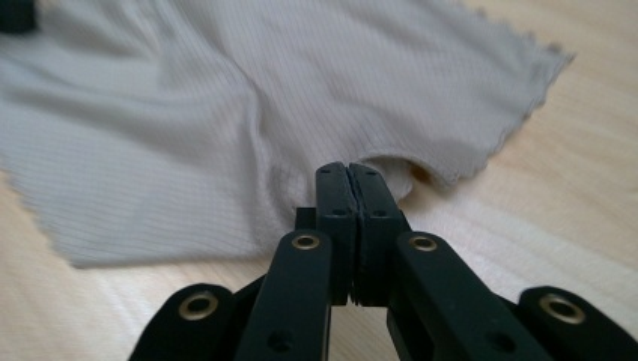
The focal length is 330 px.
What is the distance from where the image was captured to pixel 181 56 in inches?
5.78

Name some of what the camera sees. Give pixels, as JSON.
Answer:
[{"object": "cloth", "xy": [227, 98]}]

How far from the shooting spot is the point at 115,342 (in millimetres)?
112

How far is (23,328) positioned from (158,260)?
0.06 metres

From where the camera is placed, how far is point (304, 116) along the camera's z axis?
139 millimetres

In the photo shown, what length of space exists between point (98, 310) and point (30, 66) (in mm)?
134

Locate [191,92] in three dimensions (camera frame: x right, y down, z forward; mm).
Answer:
(-53, -37, 136)

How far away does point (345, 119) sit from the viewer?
0.14 meters

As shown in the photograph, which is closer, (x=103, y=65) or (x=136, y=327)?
(x=136, y=327)

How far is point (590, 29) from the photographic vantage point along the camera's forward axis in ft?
0.56

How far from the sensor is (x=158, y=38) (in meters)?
0.16

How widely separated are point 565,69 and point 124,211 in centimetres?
20.6

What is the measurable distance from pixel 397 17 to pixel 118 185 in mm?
158

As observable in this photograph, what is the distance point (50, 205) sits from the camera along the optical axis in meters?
0.13

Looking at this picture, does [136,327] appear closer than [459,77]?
Yes

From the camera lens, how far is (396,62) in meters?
0.16

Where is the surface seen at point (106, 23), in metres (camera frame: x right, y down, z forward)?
(-0.111, -0.082, 0.170)
